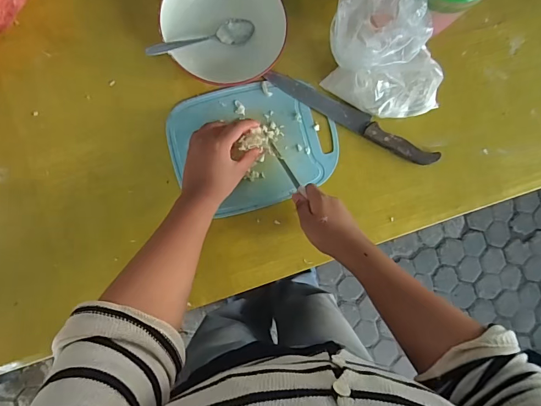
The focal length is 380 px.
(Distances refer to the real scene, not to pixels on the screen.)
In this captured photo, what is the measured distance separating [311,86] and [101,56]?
1.041 ft

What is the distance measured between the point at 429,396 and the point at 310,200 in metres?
0.287

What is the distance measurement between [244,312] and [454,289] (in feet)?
2.840

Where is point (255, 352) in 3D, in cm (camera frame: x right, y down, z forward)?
(-2.1, 21.7, 55.8)

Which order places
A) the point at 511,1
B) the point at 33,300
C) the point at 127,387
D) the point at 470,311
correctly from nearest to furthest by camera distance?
the point at 127,387
the point at 33,300
the point at 511,1
the point at 470,311

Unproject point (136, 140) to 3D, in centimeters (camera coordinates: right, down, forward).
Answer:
(-19.9, -9.2, 56.8)

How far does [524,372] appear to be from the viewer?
0.346 m

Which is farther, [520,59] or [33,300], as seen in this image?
[520,59]

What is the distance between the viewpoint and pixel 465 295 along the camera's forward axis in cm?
140.9

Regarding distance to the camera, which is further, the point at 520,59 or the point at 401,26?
the point at 520,59

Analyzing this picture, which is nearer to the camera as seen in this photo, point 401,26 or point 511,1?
point 401,26

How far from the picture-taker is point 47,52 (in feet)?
1.839

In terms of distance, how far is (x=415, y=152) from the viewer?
58.8 centimetres

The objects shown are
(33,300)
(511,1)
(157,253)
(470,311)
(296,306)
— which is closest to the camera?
(157,253)

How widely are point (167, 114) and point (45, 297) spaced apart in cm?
31.3

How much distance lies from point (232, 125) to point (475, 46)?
1.397 feet

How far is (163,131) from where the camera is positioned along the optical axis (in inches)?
22.52

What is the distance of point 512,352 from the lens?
1.182 ft

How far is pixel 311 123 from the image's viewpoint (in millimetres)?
589

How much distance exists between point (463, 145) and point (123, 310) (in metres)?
0.547

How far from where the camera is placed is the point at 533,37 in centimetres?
62.9

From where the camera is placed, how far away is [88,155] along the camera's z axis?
0.556 meters

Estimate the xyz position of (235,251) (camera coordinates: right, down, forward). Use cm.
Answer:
(-5.3, 7.3, 57.5)
